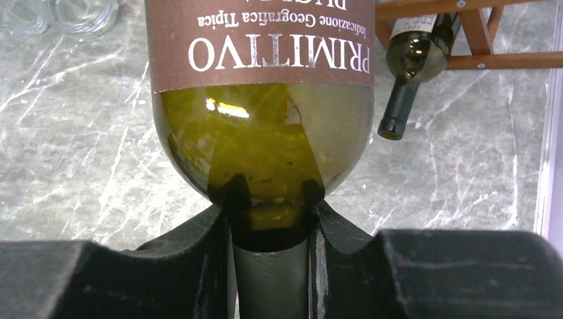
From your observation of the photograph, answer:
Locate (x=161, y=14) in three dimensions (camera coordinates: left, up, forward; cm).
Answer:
(3.7, 4.2, 8.4)

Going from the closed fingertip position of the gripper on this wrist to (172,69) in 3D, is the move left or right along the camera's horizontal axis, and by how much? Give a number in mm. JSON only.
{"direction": "left", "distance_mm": 28}

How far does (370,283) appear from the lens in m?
0.04

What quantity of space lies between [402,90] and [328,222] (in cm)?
28.8

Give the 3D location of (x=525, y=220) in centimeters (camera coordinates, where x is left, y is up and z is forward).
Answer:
(-34.7, -9.1, 41.4)

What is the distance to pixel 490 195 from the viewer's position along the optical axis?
41.6 centimetres

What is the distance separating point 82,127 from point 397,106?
41.3cm

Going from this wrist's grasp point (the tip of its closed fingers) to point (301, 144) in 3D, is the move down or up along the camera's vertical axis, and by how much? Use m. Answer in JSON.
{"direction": "up", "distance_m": 0.023}

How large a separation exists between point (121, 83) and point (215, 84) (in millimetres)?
396

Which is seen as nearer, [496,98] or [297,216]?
[297,216]

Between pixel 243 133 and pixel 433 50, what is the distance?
0.32m

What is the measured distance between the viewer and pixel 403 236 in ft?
0.12

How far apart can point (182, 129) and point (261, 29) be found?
39 mm

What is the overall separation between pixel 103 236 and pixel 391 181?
0.40 m

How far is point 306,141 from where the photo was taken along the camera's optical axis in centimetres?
8.7

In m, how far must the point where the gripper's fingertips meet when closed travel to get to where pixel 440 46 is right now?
0.29

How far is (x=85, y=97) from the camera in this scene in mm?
397

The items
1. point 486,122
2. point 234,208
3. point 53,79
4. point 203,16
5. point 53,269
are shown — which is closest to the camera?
point 53,269

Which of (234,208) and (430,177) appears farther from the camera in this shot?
(430,177)

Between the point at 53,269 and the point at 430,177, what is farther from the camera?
the point at 430,177

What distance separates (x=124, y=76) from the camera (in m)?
0.41

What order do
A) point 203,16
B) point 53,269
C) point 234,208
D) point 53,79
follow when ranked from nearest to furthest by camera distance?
point 53,269
point 203,16
point 234,208
point 53,79

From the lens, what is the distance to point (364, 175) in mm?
407

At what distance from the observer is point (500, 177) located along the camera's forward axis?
42.0 centimetres

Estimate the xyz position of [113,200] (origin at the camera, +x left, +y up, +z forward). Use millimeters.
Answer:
(231, -56, 381)

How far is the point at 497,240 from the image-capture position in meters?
0.03

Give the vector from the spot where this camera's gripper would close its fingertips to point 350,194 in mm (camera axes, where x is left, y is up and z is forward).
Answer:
(-94, -32, 253)
